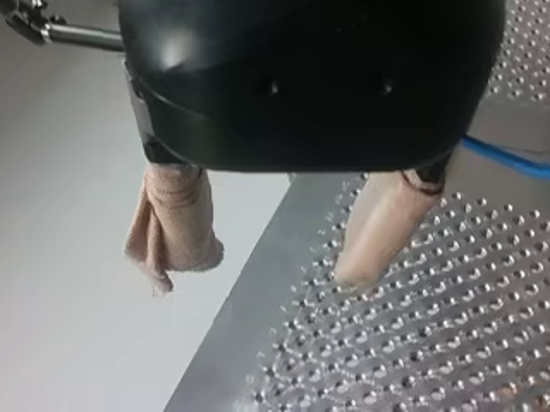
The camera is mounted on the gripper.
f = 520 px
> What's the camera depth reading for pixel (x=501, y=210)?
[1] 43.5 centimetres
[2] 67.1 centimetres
1
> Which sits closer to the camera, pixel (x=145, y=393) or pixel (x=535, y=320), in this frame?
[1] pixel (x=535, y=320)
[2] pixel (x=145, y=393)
1
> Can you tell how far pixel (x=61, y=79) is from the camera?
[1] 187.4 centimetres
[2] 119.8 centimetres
1
